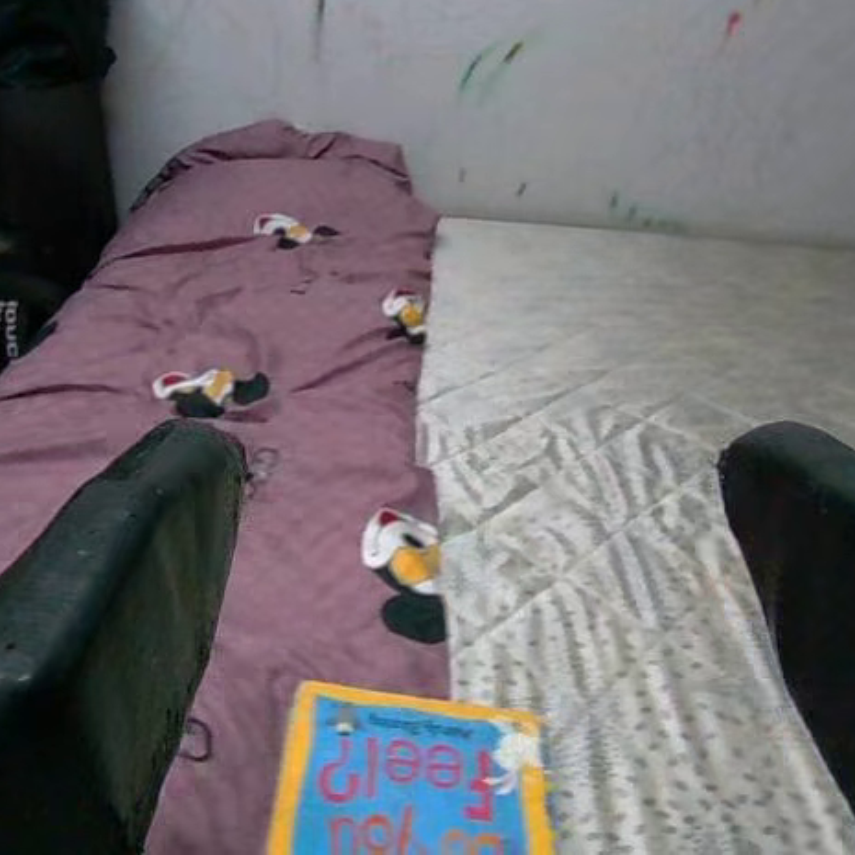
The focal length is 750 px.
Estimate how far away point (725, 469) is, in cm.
10.6
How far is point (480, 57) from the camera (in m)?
1.355
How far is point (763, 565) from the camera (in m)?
0.095
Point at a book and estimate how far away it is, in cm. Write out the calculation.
Location: (410, 780)
Edge pixels: (282, 768), (539, 768)
Apparent size = 539 - 282 = 257 px
True size ≈ 15.8 cm
Distance from the camera = focal length · true size / apparent size = 750 · 15.8 / 257 = 46.1 cm
